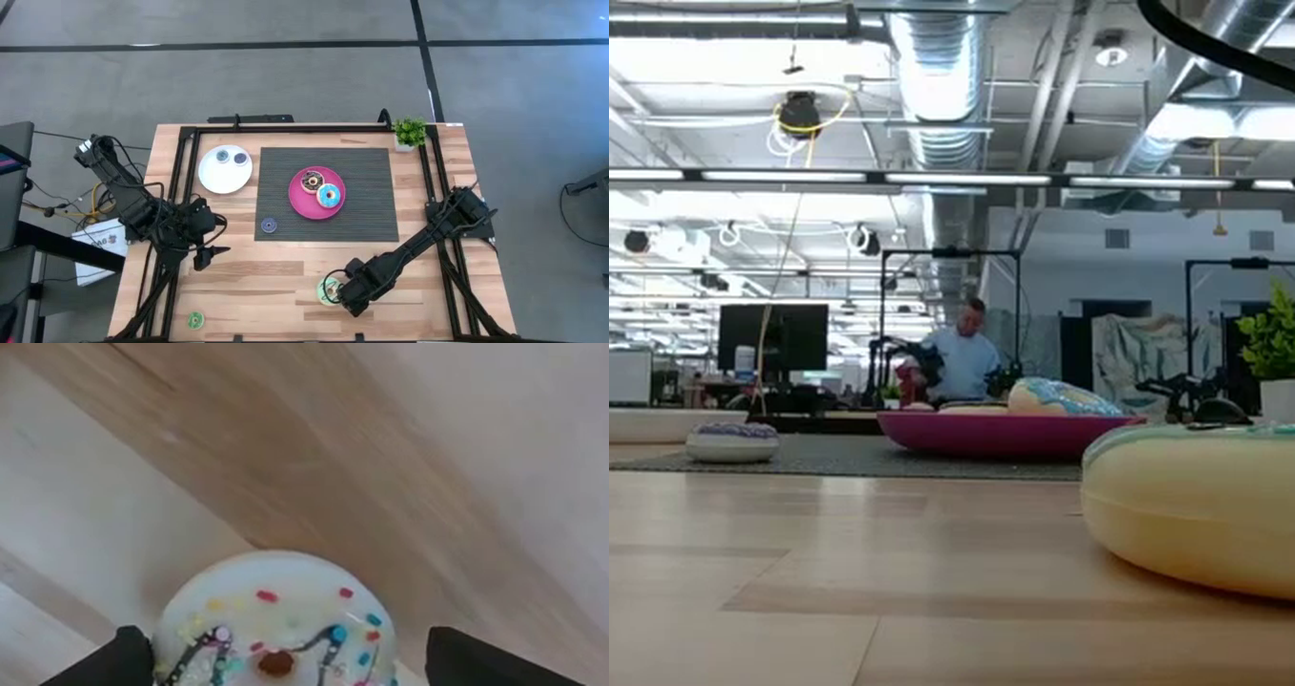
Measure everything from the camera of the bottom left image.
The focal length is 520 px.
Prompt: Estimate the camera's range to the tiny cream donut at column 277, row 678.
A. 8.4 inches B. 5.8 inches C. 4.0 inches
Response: C

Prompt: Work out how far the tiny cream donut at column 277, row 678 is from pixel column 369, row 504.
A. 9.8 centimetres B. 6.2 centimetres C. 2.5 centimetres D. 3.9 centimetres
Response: D

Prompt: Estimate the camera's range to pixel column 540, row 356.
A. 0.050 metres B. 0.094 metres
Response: B

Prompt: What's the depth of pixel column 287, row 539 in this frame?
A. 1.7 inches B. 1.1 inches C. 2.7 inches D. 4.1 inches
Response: D

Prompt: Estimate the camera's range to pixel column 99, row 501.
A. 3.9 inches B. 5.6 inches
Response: A

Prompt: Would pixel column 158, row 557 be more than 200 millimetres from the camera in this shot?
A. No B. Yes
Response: A

